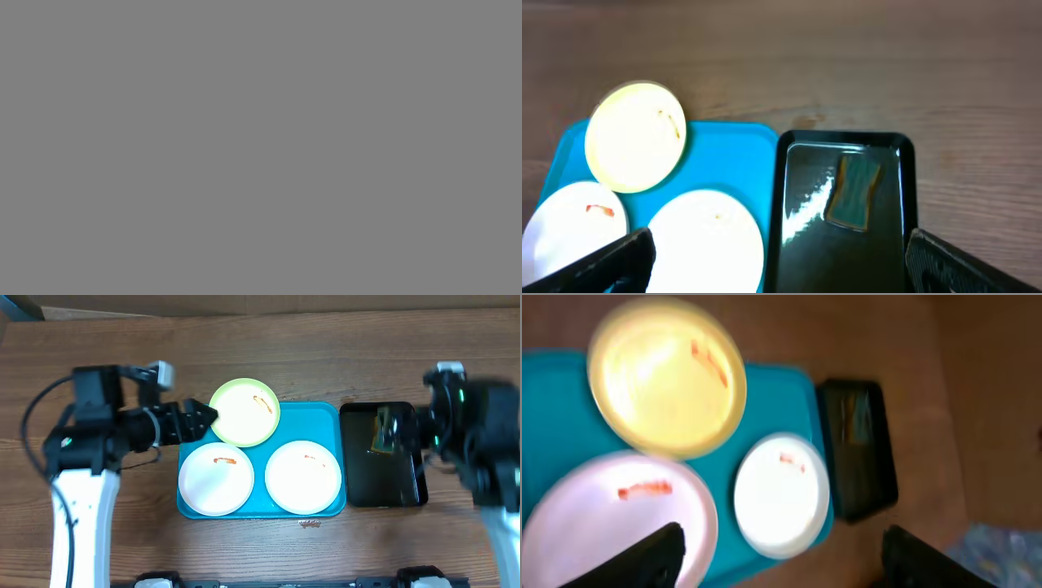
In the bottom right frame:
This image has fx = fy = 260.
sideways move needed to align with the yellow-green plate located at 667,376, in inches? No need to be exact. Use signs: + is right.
-6
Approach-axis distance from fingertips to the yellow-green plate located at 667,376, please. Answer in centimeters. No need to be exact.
26
